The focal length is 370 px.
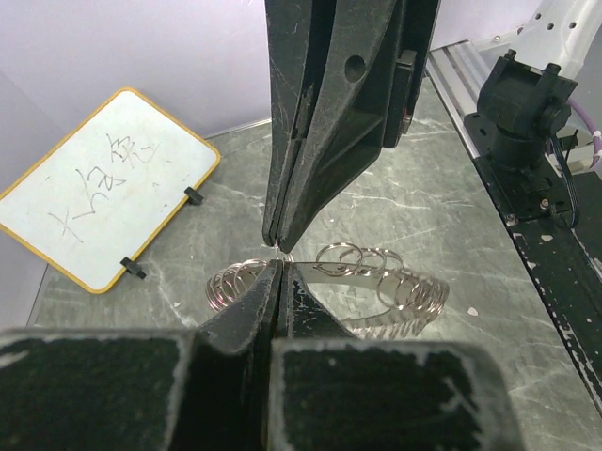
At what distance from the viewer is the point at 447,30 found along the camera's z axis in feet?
2.121

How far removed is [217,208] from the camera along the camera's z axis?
60.6 centimetres

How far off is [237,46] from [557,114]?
0.494 meters

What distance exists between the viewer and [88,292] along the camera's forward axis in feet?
1.905

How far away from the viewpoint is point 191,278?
21.29 inches

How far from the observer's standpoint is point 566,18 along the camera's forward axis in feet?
1.143

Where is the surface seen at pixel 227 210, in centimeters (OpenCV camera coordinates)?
(-11.8, -2.8, 59.6)

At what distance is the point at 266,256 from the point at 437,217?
24.0cm

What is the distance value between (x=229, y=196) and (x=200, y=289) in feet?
0.547

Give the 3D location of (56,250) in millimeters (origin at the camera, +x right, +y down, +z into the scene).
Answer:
(-358, 33, 537)

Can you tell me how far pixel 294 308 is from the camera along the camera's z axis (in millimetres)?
95

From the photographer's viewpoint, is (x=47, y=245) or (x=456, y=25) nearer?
(x=47, y=245)

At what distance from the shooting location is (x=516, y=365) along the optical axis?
14.54 inches

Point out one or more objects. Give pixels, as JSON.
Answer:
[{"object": "keyring", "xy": [388, 322]}]

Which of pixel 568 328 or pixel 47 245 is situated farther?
pixel 47 245

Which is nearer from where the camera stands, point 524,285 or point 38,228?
point 524,285

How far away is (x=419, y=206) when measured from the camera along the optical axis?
1.648ft

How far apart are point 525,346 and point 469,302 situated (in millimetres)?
68
